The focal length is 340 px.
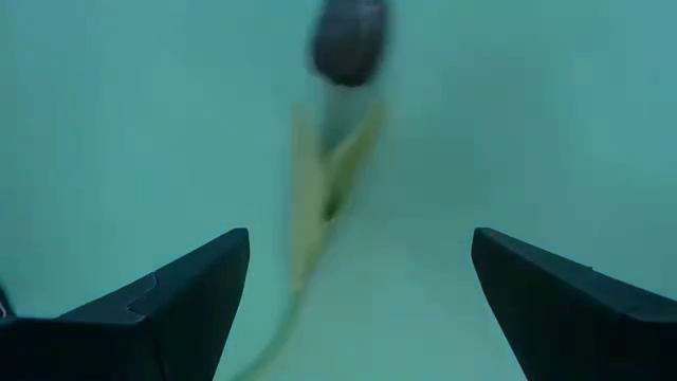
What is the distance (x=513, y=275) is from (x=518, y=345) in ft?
0.058

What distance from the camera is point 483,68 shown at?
0.165 m

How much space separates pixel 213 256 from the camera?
0.270 feet

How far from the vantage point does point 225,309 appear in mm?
87

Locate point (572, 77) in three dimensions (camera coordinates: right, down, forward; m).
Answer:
(0.108, -0.051, 0.157)

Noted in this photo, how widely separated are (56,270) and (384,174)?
0.233 m

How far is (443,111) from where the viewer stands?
0.170 m

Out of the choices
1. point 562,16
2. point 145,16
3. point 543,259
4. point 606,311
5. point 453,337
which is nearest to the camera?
point 606,311

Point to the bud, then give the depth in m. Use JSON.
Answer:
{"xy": [349, 39], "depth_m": 0.150}

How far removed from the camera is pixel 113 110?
0.213 m

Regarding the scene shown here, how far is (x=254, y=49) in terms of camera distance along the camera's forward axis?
0.190 metres

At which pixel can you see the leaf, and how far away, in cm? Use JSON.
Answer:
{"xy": [329, 181], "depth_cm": 17.5}

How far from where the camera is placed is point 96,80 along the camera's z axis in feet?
0.703

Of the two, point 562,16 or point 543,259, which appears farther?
point 562,16

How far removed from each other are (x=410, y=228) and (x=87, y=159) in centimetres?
20.8

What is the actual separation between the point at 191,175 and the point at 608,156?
0.711ft

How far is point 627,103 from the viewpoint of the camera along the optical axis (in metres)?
0.153

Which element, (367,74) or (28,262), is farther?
(28,262)

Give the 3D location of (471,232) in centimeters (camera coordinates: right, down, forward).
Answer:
(6.7, 2.2, 17.2)
